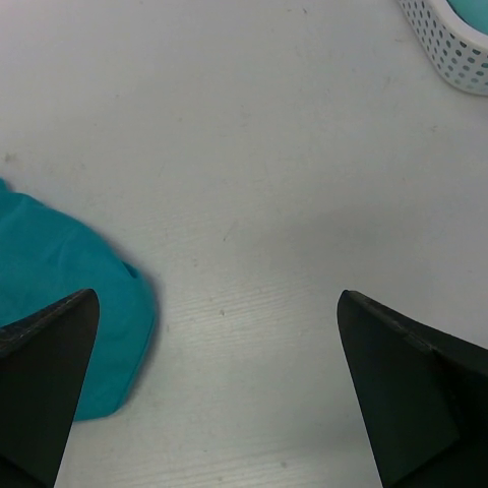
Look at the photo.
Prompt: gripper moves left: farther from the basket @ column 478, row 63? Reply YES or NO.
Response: YES

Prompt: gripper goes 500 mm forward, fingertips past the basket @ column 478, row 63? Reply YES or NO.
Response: YES

